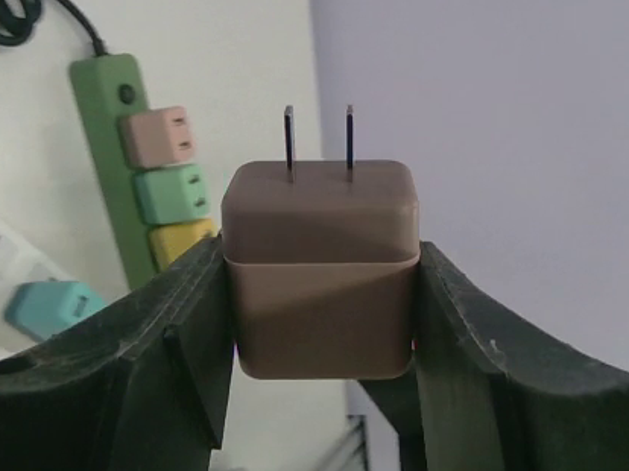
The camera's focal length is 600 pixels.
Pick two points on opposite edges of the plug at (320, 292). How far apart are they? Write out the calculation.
Real span ~ 4.8 cm
Edge pixels: (320, 161), (320, 377)
Apparent span = 377 - 161 = 216 px
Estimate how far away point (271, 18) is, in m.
0.736
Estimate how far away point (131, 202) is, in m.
0.450
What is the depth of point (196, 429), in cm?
9.8
